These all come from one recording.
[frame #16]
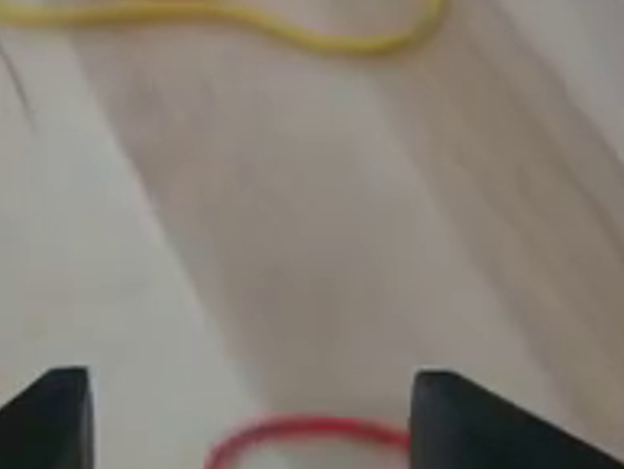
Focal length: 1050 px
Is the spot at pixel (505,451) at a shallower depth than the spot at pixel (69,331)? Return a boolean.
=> true
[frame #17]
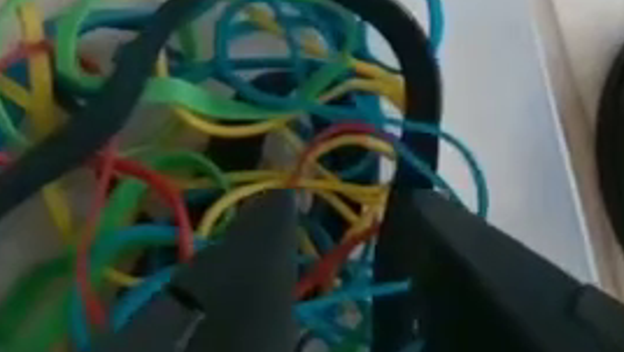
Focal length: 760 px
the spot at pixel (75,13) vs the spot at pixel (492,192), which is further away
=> The spot at pixel (492,192) lies farther out.
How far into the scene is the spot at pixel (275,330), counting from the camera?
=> About 7.3cm.
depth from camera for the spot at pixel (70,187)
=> It's 17.6cm away.
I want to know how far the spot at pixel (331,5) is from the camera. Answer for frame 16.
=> 19.2cm.
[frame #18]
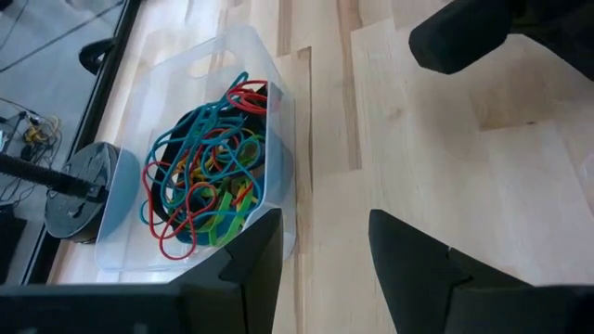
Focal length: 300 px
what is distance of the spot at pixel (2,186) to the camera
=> 250.9cm from the camera.
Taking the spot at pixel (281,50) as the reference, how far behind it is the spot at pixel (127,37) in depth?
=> My estimate is 19.2cm.
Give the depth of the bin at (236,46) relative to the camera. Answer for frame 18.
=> Roughly 38.3cm from the viewpoint.
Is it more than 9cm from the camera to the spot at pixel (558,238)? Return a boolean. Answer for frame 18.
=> true
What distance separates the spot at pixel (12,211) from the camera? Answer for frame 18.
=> Looks like 227.7cm.
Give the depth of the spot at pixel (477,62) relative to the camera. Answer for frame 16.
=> Maybe 19.2cm.
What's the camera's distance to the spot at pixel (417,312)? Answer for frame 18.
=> 7.2cm.
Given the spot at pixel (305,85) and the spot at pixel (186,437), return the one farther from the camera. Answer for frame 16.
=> Probably the spot at pixel (305,85).
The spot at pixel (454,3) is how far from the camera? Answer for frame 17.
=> I'd estimate 25.2cm.
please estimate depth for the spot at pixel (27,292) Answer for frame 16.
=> Depth: 16.2cm.
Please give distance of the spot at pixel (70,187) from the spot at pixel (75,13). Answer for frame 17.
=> Estimated: 4.1cm.
